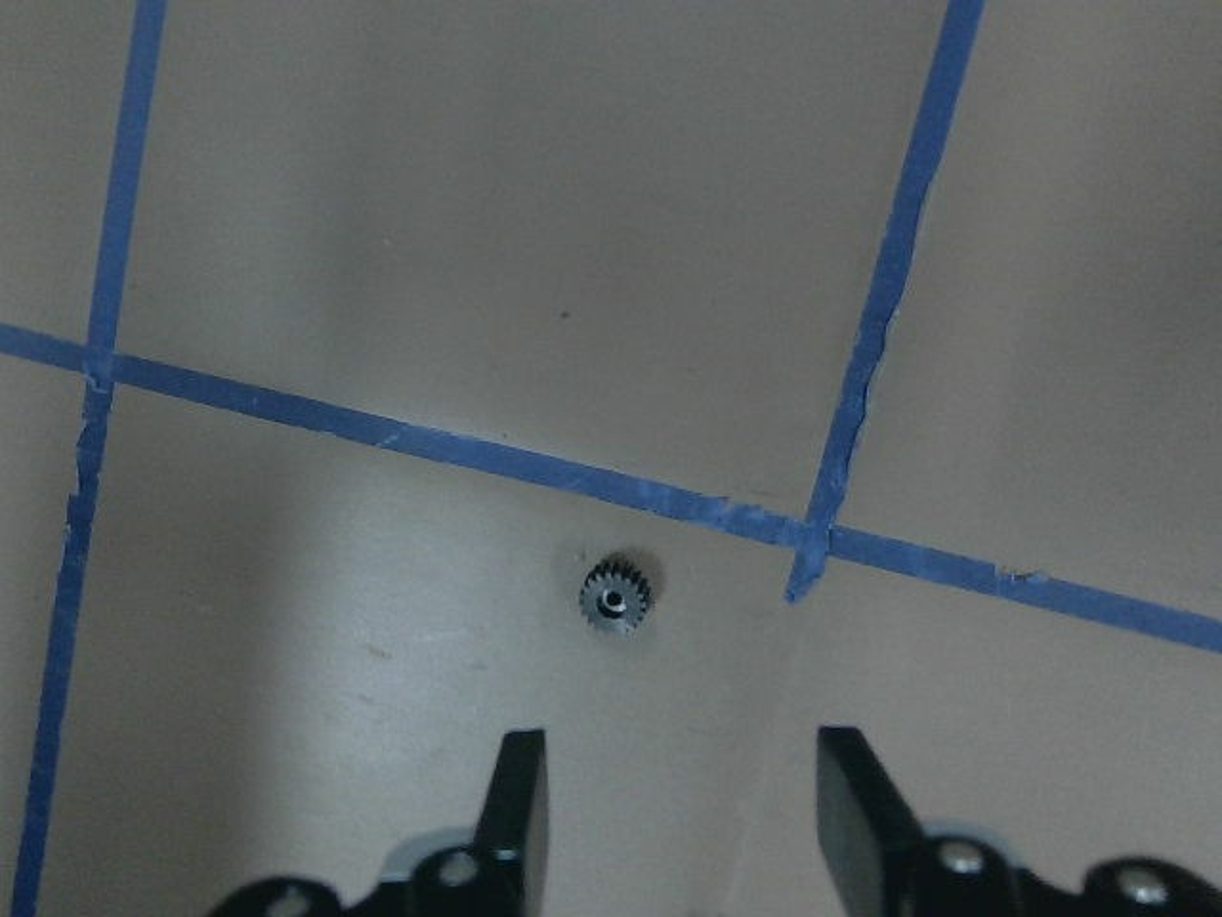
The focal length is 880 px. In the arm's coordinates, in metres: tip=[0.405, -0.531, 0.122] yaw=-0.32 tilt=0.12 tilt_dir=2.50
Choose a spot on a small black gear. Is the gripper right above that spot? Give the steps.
Small black gear: at (617, 593)
Spot straight below the gripper: (697, 618)
Error right in the image ≈ -0.025 m
Error up in the image ≈ 0.009 m
Image right, in the arm's axes = (cos(yaw), sin(yaw)) = (cos(-0.32), sin(-0.32)) = (0.949, -0.315)
Image up, in the arm's axes = (-sin(yaw), cos(yaw)) = (0.315, 0.949)
Move = error right * image right + error up * image up = -0.025 * (0.949, -0.315) + 0.009 * (0.315, 0.949) = (-0.021, 0.016) m
Goal = tip + move = (0.405, -0.531) + (-0.021, 0.016) = (0.384, -0.515) m
Length of the move = sqrt((-0.021)^2 + 0.016^2) = 0.026 m
Lined up (within 0.02 m)? 0.026 >= 0.02, so no
